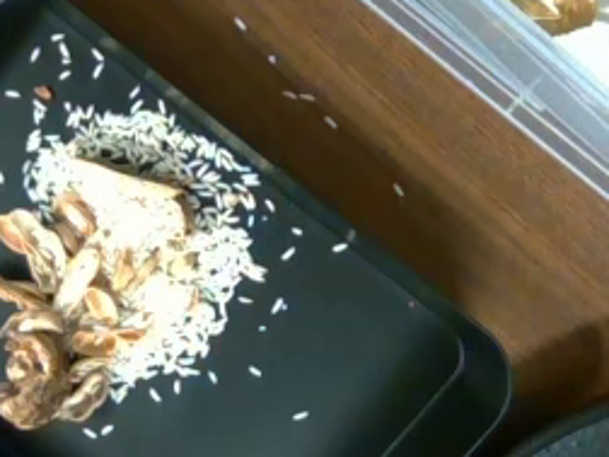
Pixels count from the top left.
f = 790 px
**What distance separates point (479, 390) from the camera?
(1) 6.8 inches (2) 12.9 inches (3) 24.2 inches**
(2) 12.9 inches

**Give me the depth of point (448, 315).
(1) 61.1 inches (2) 133.3 inches (3) 12.9 inches (4) 28.1 inches**
(3) 12.9 inches

**How far is point (187, 83) located from point (537, 426)?
(1) 17.1 inches (2) 8.1 inches**
(2) 8.1 inches

**Depth to point (296, 363), please.
(1) 56.8 inches (2) 13.1 inches (3) 6.3 inches (4) 27.3 inches**
(2) 13.1 inches

**How far is point (455, 455) from me, looking through this camera?
(1) 6.3 inches (2) 12.6 inches (3) 50.9 inches (4) 25.4 inches**
(2) 12.6 inches

**Say the depth of point (204, 44).
(1) 12.8 inches (2) 26.9 inches**
(1) 12.8 inches

**Give me the direct distance from point (455, 455) to point (296, 363).
(1) 1.7 inches (2) 2.9 inches**
(2) 2.9 inches

